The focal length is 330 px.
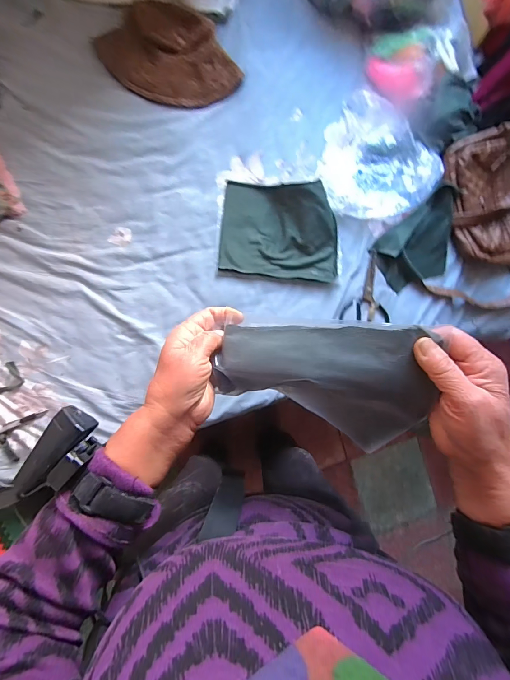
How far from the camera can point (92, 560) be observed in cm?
26.6

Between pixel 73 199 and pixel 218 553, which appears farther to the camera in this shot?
pixel 73 199

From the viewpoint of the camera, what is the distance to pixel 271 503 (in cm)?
38.0

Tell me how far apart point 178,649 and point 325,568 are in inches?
3.83

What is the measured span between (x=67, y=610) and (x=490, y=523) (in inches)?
13.47

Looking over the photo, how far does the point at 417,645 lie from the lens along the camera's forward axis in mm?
180

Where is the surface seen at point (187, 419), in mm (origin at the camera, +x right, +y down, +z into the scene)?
(-61, 72, 299)

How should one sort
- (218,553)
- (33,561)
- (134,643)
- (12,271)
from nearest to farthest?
(134,643) < (218,553) < (33,561) < (12,271)

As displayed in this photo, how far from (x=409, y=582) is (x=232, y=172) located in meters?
0.793

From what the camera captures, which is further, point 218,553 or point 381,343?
point 381,343

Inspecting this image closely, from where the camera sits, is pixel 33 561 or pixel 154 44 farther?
pixel 154 44

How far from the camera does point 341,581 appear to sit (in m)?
0.209

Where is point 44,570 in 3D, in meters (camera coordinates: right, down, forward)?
(-0.158, 0.174, 0.250)

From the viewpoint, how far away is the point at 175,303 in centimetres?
73.8

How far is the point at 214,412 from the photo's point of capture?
0.721m

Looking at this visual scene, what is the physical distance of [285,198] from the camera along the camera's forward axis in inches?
29.62

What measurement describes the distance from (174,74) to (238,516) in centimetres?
89.8

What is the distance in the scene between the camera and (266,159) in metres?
0.783

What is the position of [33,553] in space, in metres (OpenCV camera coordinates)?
(-0.172, 0.165, 0.257)

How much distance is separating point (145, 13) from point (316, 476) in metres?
1.052

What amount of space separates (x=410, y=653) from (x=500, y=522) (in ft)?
0.478

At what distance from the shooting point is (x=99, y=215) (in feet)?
2.390

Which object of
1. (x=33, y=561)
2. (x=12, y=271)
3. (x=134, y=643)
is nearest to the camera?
(x=134, y=643)
